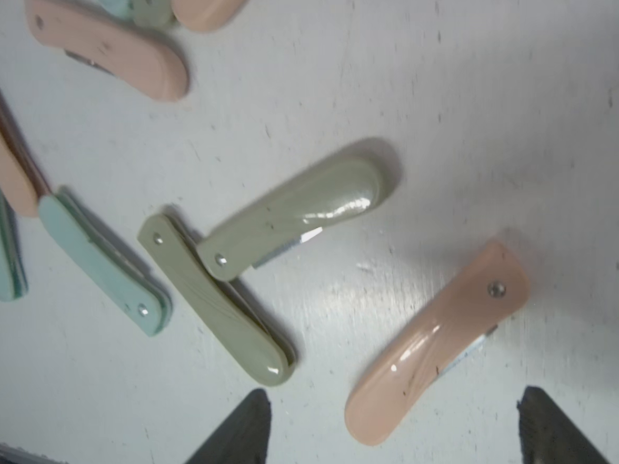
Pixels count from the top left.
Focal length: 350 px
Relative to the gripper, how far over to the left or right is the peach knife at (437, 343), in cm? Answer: right: 2 cm
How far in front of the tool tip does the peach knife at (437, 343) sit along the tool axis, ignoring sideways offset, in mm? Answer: ~29 mm
